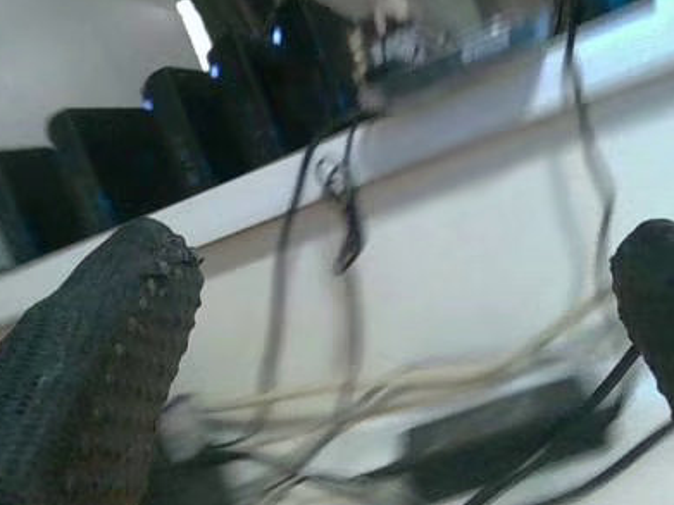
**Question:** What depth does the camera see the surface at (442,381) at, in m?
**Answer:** 0.491 m

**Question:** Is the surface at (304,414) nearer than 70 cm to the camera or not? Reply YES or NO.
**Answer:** YES

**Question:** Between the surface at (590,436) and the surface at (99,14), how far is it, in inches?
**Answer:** 34.3 in

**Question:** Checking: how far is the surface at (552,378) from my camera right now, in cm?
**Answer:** 46.9 cm

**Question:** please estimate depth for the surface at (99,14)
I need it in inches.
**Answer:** 38.6 in

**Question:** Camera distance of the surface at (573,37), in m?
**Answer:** 0.407 m

